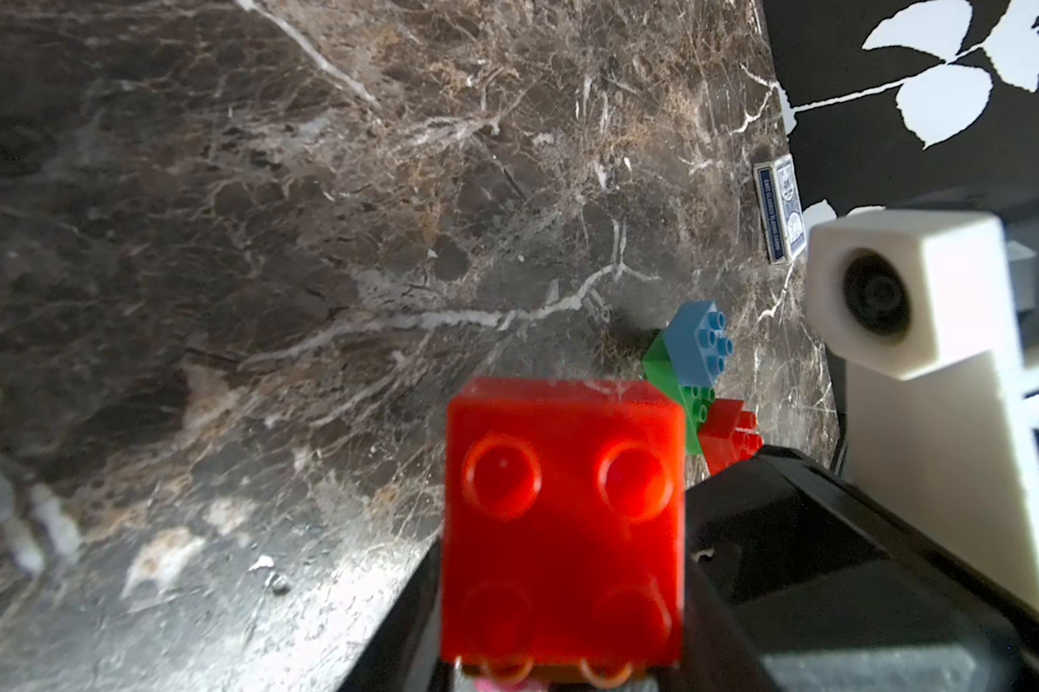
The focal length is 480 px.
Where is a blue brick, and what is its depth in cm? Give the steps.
Position in the image: (696, 335)
Endpoints: (687, 302), (711, 386)
Apparent span = √((711 - 687)² + (386 - 302)²) = 87 px
Real span ≈ 4.5 cm
Depth = focal length × real span / apparent span = 480 × 4.5 / 87 = 24.8 cm
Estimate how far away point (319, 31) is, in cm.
15.4
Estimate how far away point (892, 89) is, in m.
0.54
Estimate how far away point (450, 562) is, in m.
0.06
